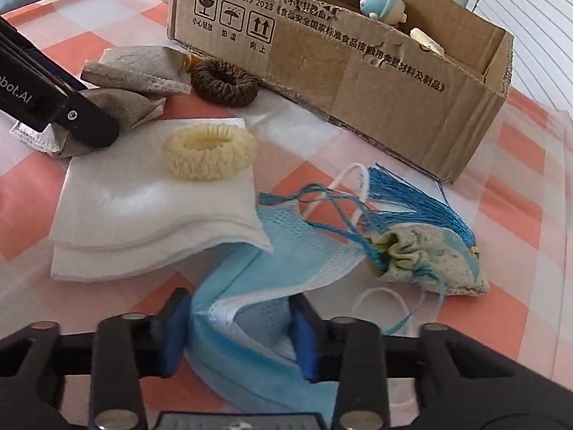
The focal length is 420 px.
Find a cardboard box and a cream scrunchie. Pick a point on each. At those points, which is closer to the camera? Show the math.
Cardboard box: at (277, 11), depth ≈ 25.2 cm
Cream scrunchie: at (221, 155), depth ≈ 19.3 cm
Depths: 19.3 < 25.2
Closer to the camera: cream scrunchie
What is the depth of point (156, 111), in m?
0.23
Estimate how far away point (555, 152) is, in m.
0.34
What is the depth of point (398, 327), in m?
0.18
